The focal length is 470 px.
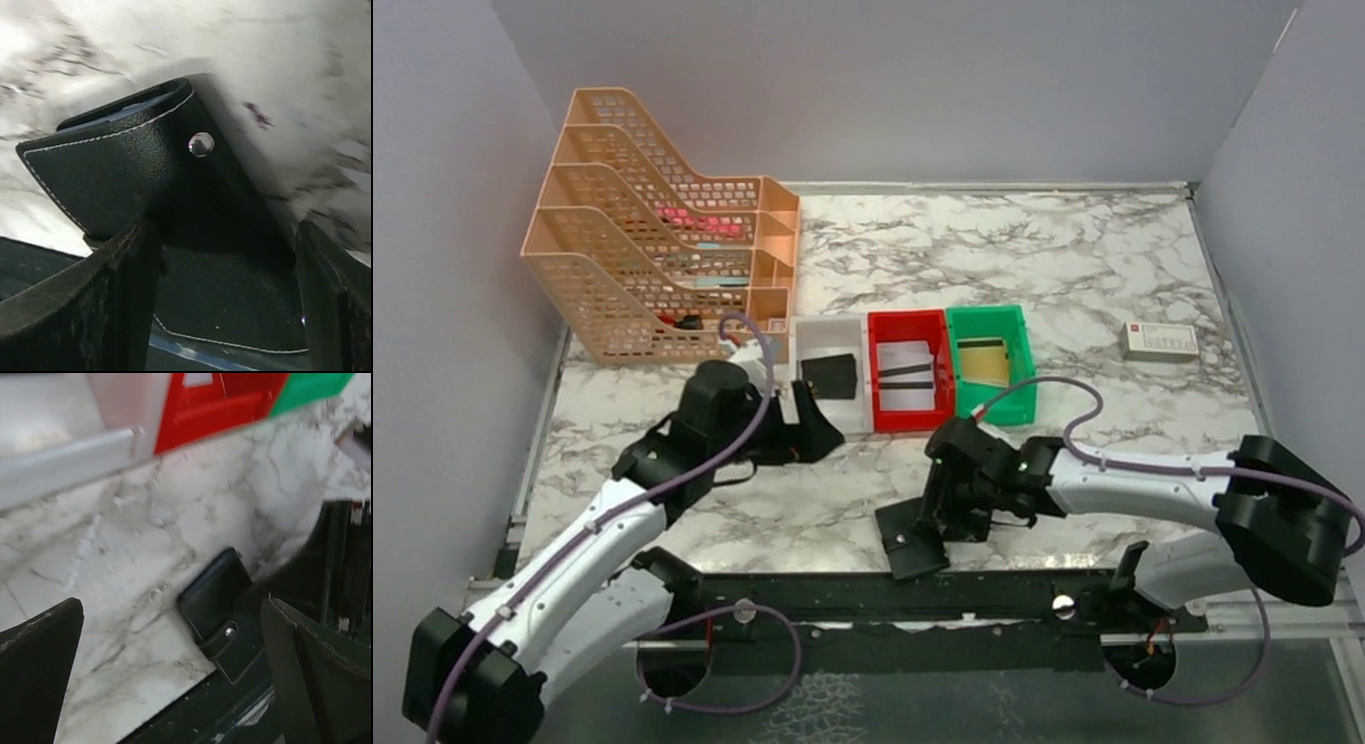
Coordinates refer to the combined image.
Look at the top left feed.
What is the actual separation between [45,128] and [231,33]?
9.6cm

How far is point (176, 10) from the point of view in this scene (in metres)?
0.115

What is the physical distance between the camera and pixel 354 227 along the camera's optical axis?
0.135 meters

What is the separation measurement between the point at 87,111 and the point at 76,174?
2.1 centimetres

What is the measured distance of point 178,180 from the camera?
13.7cm

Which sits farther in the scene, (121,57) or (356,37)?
(121,57)

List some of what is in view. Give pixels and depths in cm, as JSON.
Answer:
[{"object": "metal snap", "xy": [202, 144], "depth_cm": 12.9}]

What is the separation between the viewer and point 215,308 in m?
0.172

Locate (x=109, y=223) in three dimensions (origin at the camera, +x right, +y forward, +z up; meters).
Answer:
(-0.026, 0.168, -0.013)

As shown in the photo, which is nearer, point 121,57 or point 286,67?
point 286,67

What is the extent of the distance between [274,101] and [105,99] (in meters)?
0.059

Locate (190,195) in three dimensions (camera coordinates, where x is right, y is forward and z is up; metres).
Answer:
(0.002, 0.139, -0.003)

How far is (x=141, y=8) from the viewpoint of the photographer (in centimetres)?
12.0

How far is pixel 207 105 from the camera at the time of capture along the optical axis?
13.2cm

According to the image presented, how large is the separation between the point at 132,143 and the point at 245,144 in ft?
0.106

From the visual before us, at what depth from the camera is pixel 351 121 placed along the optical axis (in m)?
0.110

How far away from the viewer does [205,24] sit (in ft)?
0.372

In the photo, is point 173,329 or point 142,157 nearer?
point 142,157
